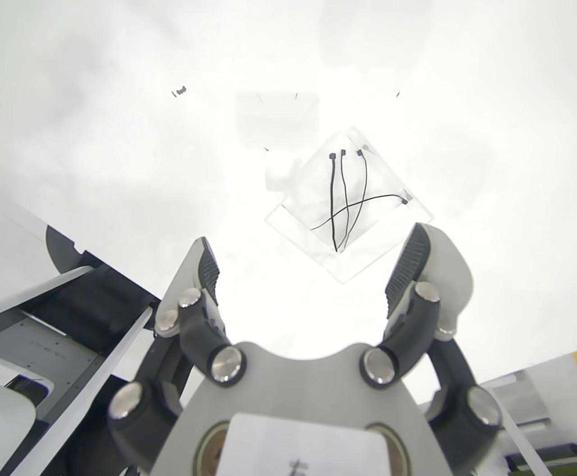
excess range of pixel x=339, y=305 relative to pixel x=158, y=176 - 60 mm.
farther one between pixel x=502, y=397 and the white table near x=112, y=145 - Pixel x=502, y=397.
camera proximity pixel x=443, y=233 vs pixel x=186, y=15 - Pixel x=443, y=233.
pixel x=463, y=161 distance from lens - 169 mm.
